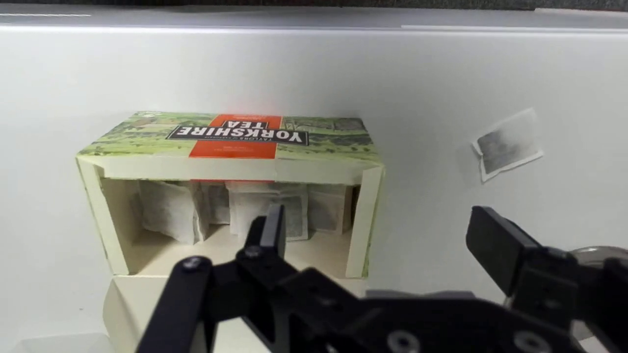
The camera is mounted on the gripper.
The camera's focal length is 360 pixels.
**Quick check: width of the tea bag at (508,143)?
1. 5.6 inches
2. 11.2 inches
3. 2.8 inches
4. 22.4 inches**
3.

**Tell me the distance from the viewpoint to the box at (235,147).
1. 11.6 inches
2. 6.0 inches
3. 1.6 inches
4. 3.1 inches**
1.

